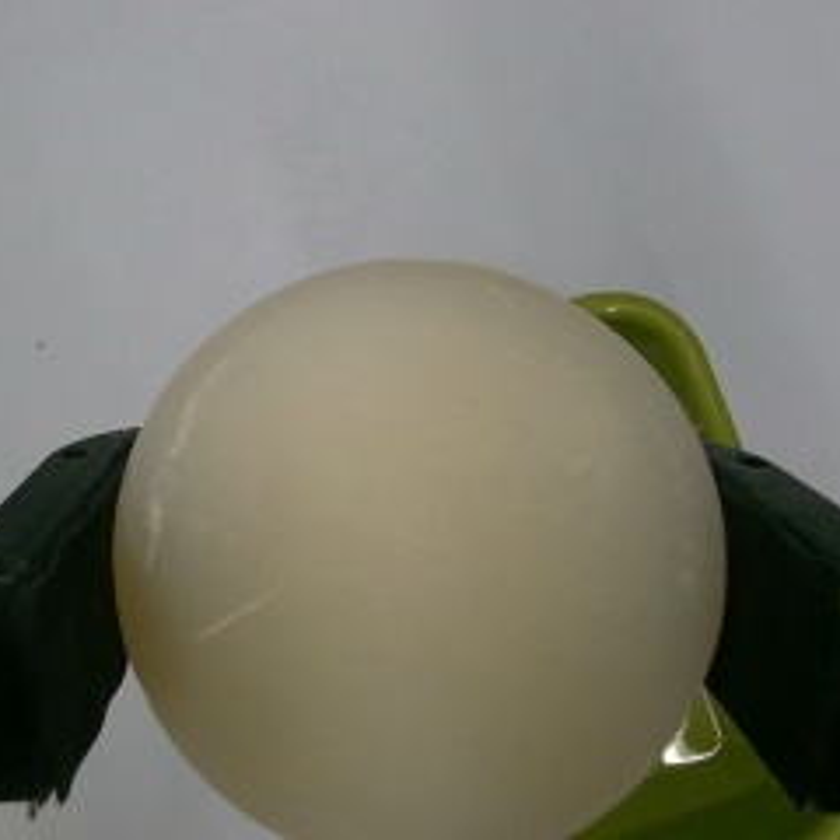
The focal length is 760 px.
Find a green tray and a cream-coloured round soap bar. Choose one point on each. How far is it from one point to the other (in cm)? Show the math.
Green tray: at (715, 796), depth ≈ 17.2 cm
Cream-coloured round soap bar: at (421, 523), depth ≈ 7.3 cm
Gap across the image ≈ 11.1 cm
Depth gap = 17.2 - 7.3 = 9.9 cm
Distance = √(gap across the image² + depth gap²) = √(11.1² + 9.9²) = 14.9 cm
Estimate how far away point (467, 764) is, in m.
0.07
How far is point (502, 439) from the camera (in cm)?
7.3
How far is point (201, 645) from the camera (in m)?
0.08
